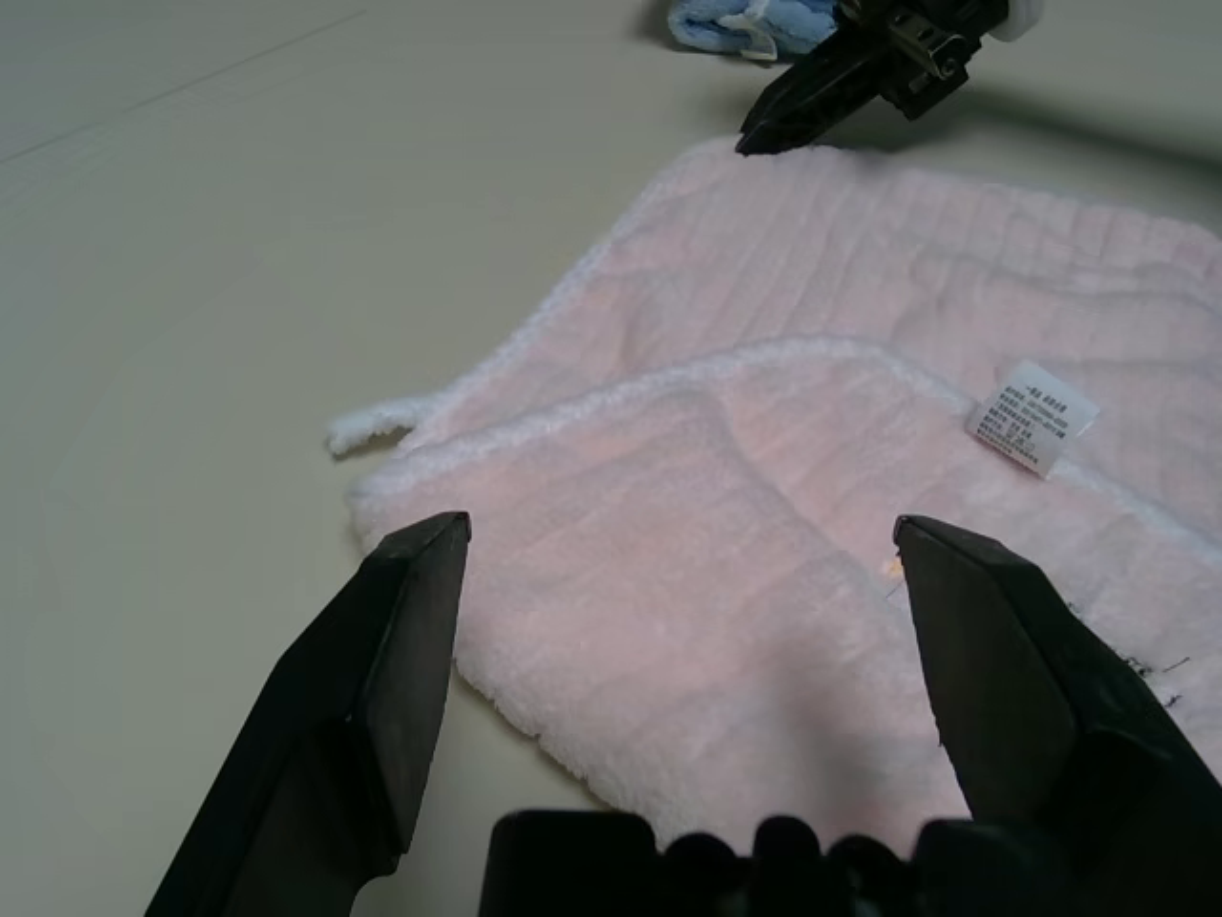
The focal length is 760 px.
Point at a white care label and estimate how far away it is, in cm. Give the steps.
Position in the image: (1032, 415)
Opposite edges: (1003, 453), (1061, 380)
Size in the image = √((1061 - 1003)² + (453 - 380)²) = 93 px
True size ≈ 2.7 cm
Distance from the camera = focal length · true size / size in the image = 760 · 2.7 / 93 = 22.1 cm
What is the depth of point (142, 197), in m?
0.340
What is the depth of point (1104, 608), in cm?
19.8
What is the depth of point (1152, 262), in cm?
30.5
